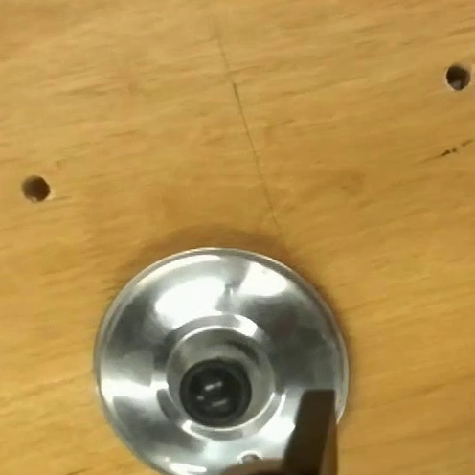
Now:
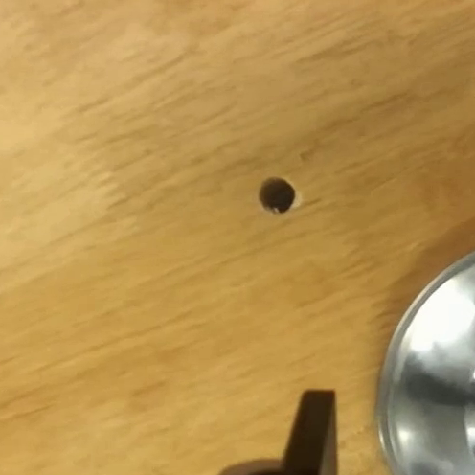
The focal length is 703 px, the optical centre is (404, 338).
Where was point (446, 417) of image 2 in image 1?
[141, 371]
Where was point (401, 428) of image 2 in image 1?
[109, 375]
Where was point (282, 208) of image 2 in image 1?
[39, 198]
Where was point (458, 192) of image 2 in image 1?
[173, 209]
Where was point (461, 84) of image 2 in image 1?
[181, 131]
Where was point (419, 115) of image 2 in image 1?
[149, 148]
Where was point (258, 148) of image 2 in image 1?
[23, 152]
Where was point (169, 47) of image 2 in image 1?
out of view
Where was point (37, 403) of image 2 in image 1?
out of view
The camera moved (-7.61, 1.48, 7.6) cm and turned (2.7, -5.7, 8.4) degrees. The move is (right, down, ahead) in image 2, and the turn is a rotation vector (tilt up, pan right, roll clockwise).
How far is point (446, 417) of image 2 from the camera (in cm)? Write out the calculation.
Match in image 1: (141, 371)
Lens distortion: small
Without the rotation = (141, 371) rotated by (-2.7, 5.7, -8.4) degrees = (227, 435)
Shift in x = 227 - 446 = -219 px
Pixels from centre = 227 - 404 = -177 px
Depth = (focal length × move right - pixels from centre × move ahead) / shift = (703 × (-7.61) - (-177) × 7.6) / (-219) = (-5349.83 - (-1345.2)) / (-219) = -4004.63 / (-219) = 18.3 cm
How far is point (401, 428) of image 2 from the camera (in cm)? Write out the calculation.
Match in image 1: (109, 375)
Lens distortion: small
Without the rotation = (109, 375) rotated by (-2.7, 5.7, -8.4) degrees = (197, 443)
Shift in x = 197 - 401 = -204 px
Pixels from centre = 197 - 404 = -207 px
Depth = (focal length × move right - pixels from centre × move ahead) / shift = (703 × (-7.61) - (-207) × 7.6) / (-204) = (-5349.83 - (-1573.2)) / (-204) = -3776.63 / (-204) = 18.5 cm
